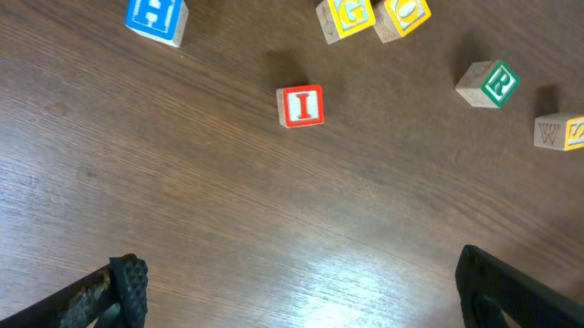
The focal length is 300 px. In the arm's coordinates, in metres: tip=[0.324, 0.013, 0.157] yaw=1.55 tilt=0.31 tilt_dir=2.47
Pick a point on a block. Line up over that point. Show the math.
Block: pixel (489, 82)
Spot straight below the gripper: (253, 164)
Error right in the picture ≈ 0.200 m
Error up in the picture ≈ 0.071 m
Picture right, in the arm's axes = (cos(yaw), sin(yaw)) = (cos(1.55), sin(1.55)) = (0.021, 1.000)
Picture up, in the arm's axes = (-sin(yaw), cos(yaw)) = (-1.000, 0.021)
Move = error right × picture right + error up × picture up = 0.200 × (0.021, 1.000) + 0.071 × (-1.000, 0.021) = (-0.067, 0.201) m
New position = tip + move = (0.324, 0.013) + (-0.067, 0.201) = (0.257, 0.214) m
Distance to move = √((-0.067)² + 0.201²) = 0.212 m
Lined up before moving (within 0.02 m)? 0.212 ≥ 0.02, so no
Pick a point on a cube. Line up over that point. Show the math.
Cube: pixel (301, 106)
Spot straight below the gripper: (253, 164)
Error right in the picture ≈ 0.034 m
Error up in the picture ≈ 0.050 m
Picture right, in the arm's axes = (cos(yaw), sin(yaw)) = (cos(1.55), sin(1.55)) = (0.021, 1.000)
Picture up, in the arm's axes = (-sin(yaw), cos(yaw)) = (-1.000, 0.021)
Move = error right × picture right + error up × picture up = 0.034 × (0.021, 1.000) + 0.050 × (-1.000, 0.021) = (-0.049, 0.035) m
New position = tip + move = (0.324, 0.013) + (-0.049, 0.035) = (0.275, 0.048) m
Distance to move = √((-0.049)² + 0.035²) = 0.060 m
Lined up before moving (within 0.02 m)? 0.060 ≥ 0.02, so no
